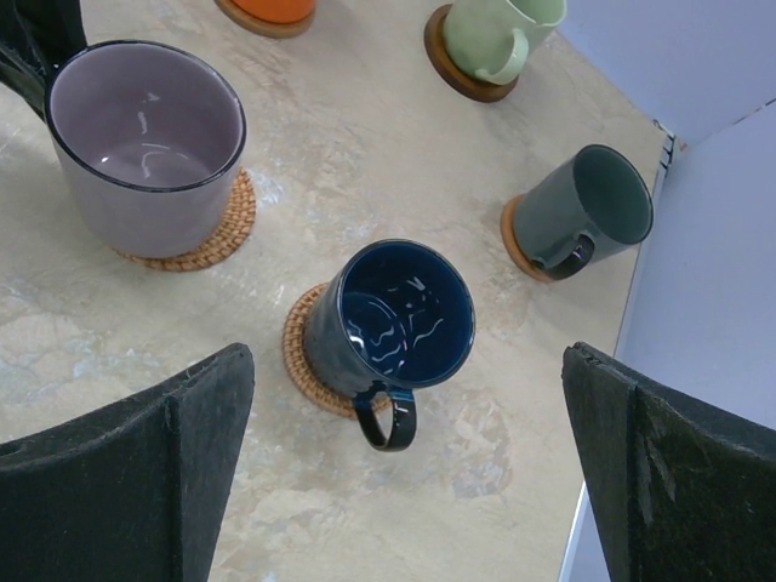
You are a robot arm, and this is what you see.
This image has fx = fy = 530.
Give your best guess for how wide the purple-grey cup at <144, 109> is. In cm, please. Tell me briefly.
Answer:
The purple-grey cup at <144, 109> measures 8.9 centimeters across.
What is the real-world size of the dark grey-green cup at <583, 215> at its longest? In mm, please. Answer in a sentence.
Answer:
The actual length of the dark grey-green cup at <583, 215> is close to 115 millimeters.
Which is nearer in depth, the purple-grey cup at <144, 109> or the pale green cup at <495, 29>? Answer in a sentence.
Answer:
Of the purple-grey cup at <144, 109> and the pale green cup at <495, 29>, the one in front from the camera's view is the purple-grey cup.
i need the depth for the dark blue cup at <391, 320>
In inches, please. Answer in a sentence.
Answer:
Relative to the camera, the dark blue cup at <391, 320> sits at a depth of 14.9 inches.
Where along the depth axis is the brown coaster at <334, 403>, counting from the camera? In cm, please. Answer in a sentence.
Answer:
Along the camera's viewing axis, the brown coaster at <334, 403> is 35.5 centimeters out.
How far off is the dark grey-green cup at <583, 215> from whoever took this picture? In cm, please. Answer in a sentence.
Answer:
From where the picture was taken, the dark grey-green cup at <583, 215> is about 40.2 centimeters away.
